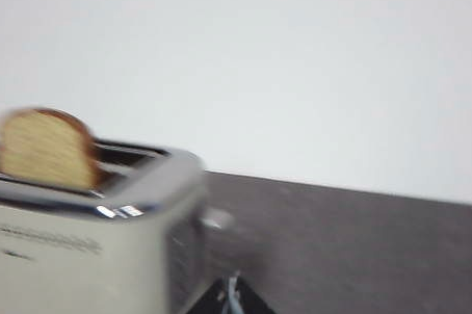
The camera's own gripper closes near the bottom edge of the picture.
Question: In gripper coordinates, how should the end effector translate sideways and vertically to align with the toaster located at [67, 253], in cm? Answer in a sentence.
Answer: Move the gripper 14 centimetres to the left and 11 centimetres down.

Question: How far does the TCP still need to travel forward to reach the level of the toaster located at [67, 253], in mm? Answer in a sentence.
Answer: The approach-axis offset between the TCP and the toaster located at [67, 253] is 245 millimetres.

